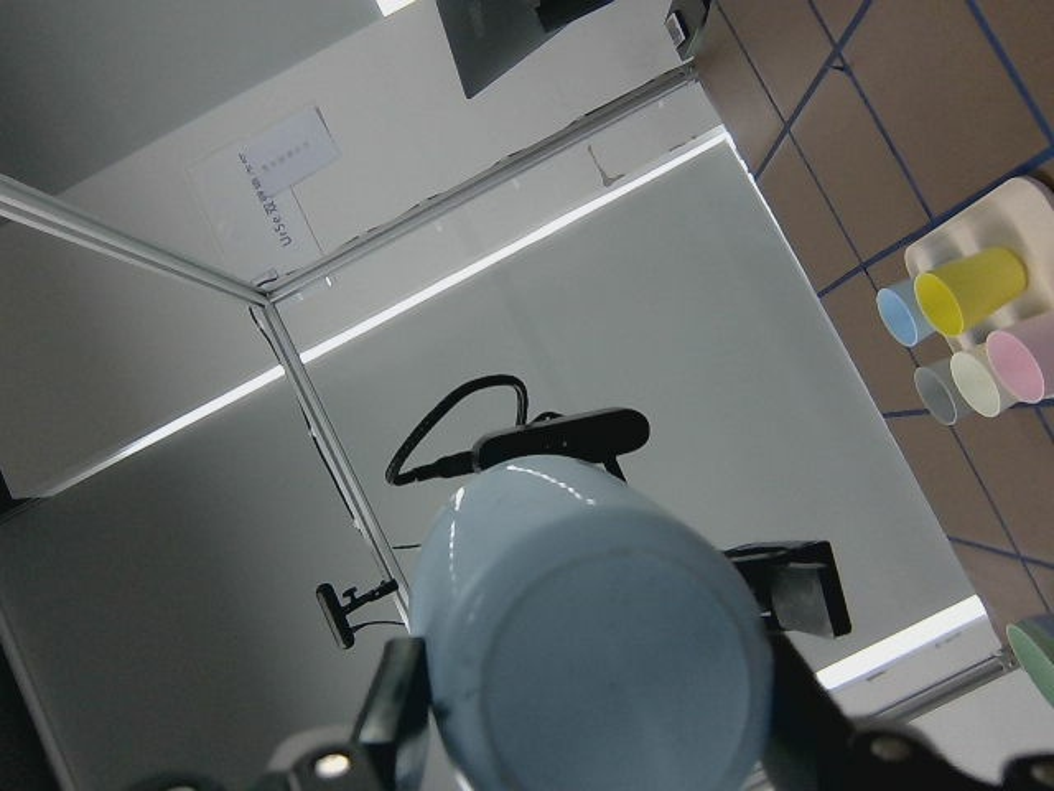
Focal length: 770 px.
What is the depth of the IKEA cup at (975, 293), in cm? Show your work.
Actual size ≈ 6.5 cm
Edges: (958, 259), (986, 315)
Size in the image = √((986 - 958)² + (315 - 259)²) = 63 px
Depth = focal length × actual size / size in the image = 770 × 6.5 / 63 = 79.4 cm
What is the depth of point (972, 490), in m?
1.154
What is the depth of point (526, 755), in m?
0.130
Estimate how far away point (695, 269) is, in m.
2.556
